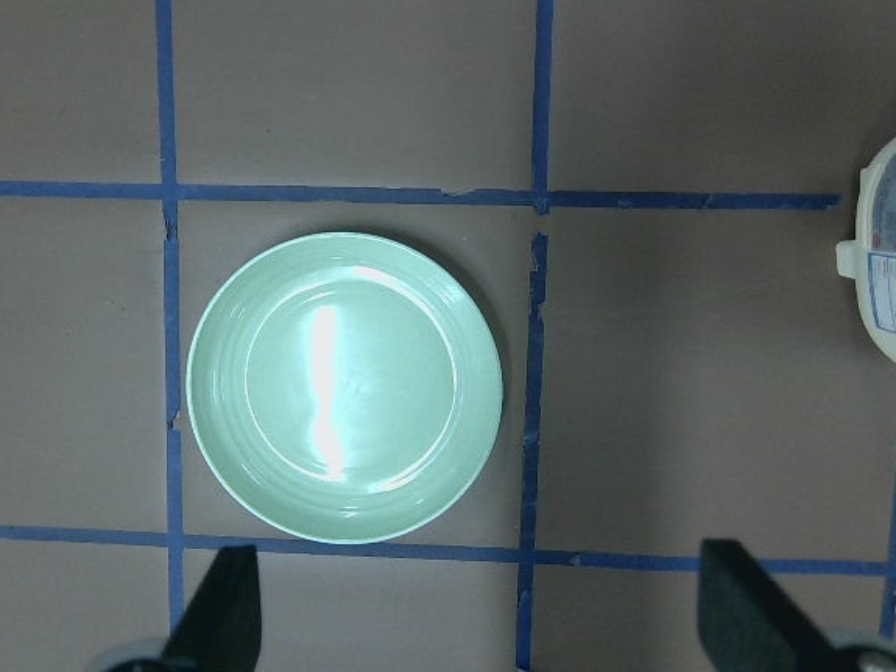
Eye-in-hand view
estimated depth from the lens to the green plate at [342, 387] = 48.6 cm
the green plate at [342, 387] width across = 20.9 cm
